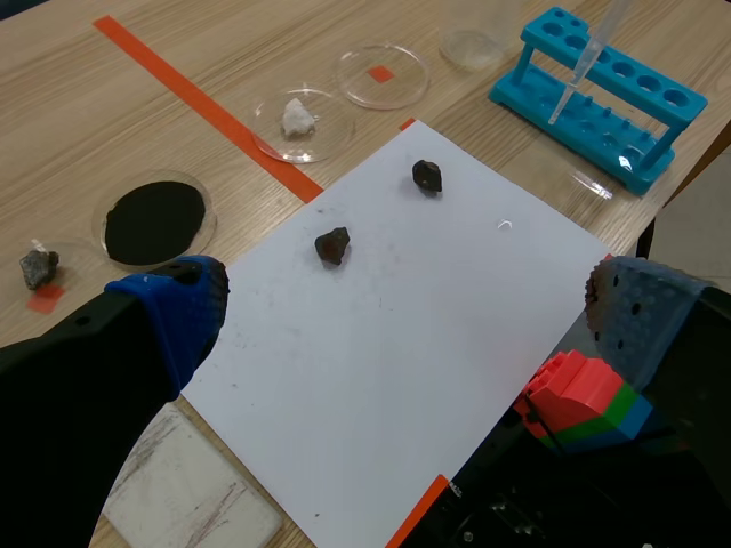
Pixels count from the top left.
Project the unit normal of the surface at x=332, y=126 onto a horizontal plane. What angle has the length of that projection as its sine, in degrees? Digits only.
1
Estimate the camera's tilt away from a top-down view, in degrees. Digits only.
29
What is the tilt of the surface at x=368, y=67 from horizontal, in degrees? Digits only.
0
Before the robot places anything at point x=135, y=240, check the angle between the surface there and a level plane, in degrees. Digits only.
1
